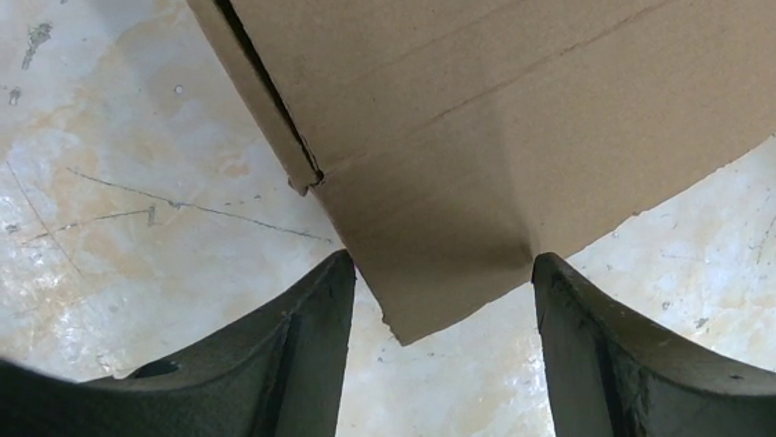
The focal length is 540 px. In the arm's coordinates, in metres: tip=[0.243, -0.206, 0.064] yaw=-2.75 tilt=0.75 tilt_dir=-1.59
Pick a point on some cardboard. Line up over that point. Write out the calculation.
Cardboard: at (494, 59)
Going straight down, the gripper lands at: (451, 267)
Error right in the image ~ 0.008 m
Error up in the image ~ 0.055 m
Image right, in the arm's axes = (cos(yaw), sin(yaw)) = (cos(-2.75), sin(-2.75)) = (-0.924, -0.382)
Image up, in the arm's axes = (-sin(yaw), cos(yaw)) = (0.382, -0.924)
Move = error right * image right + error up * image up = 0.008 * (-0.924, -0.382) + 0.055 * (0.382, -0.924) = (0.014, -0.054) m
New position = tip + move = (0.243, -0.206) + (0.014, -0.054) = (0.257, -0.260) m
Distance to move = sqrt(0.014**2 + (-0.054)**2) = 0.056 m
Lined up to begin with (within 0.02 m)? 0.056 >= 0.02, so no
